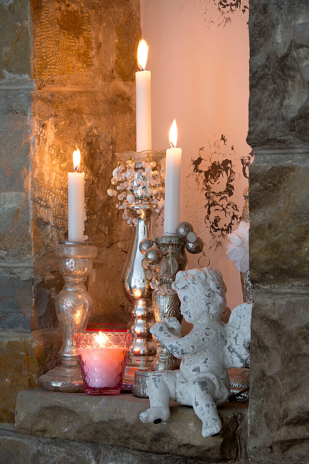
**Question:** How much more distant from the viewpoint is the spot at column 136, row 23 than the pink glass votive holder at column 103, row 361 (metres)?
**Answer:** 0.34 m

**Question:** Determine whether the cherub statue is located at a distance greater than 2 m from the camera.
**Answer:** no

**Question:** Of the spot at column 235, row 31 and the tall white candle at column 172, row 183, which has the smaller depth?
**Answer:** the tall white candle at column 172, row 183

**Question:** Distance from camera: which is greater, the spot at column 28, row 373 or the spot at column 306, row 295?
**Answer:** the spot at column 28, row 373

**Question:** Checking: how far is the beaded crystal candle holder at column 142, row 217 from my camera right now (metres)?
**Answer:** 1.26 m

